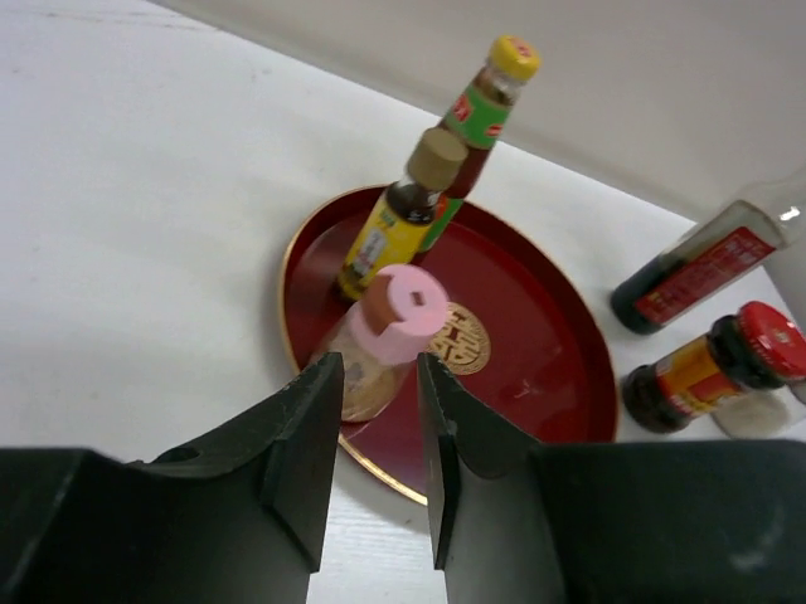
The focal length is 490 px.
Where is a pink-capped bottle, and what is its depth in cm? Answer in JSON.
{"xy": [391, 326], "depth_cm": 25.3}
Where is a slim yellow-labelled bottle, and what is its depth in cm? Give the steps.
Location: (396, 227)
Endpoints: (376, 202), (427, 230)
Span in the image = √((427 - 376)² + (230 - 202)²) = 58 px
True span ≈ 3.7 cm
Distance from the camera = focal length · true span / span in the image = 490 · 3.7 / 58 = 31.3 cm
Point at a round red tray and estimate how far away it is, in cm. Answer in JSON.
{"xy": [522, 342], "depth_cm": 44.0}
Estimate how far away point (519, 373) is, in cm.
41.7
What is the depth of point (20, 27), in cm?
41.1
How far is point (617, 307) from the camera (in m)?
0.526
